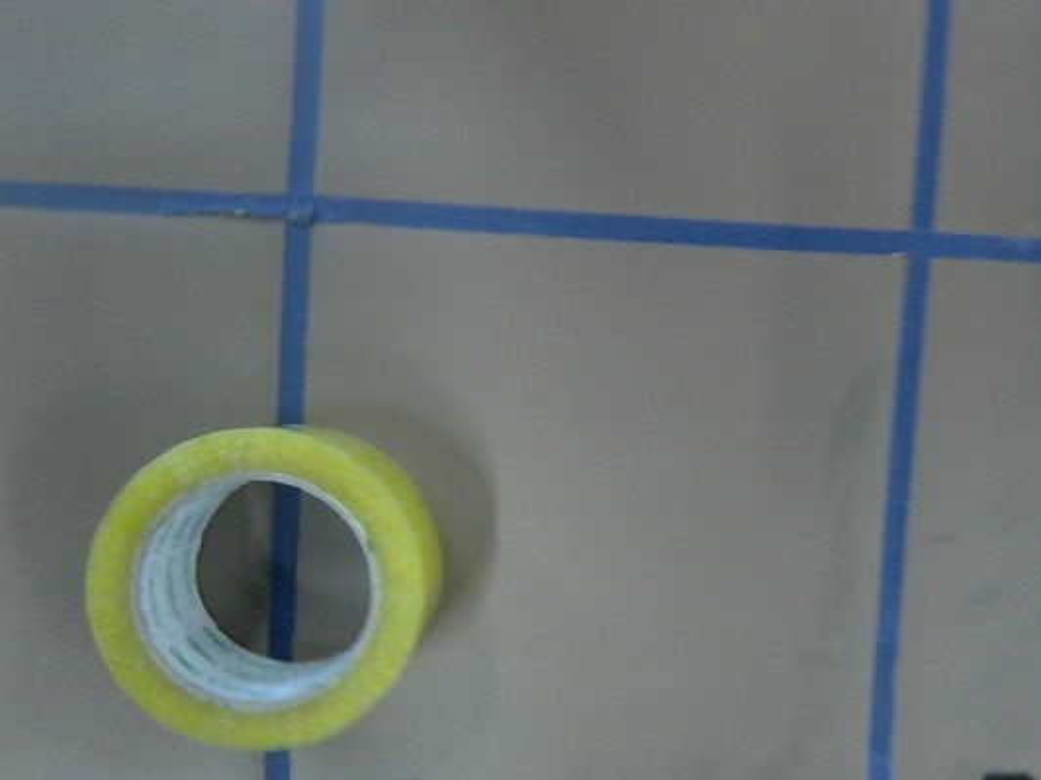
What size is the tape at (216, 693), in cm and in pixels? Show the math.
Actual span ≈ 11.6 cm
Edge pixels: (87, 587), (437, 587)
Span in the image = 437 − 87 = 350 px
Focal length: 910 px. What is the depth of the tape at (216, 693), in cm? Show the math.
Depth = focal length × actual span / span in the image = 910 × 11.6 / 350 = 30.2 cm
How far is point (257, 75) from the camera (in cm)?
34.1
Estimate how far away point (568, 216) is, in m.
0.35
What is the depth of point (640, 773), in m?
0.37
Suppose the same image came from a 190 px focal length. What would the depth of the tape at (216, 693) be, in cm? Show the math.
Depth = focal length × actual span / span in the image = 190 × 11.6 / 350 = 6.3 cm
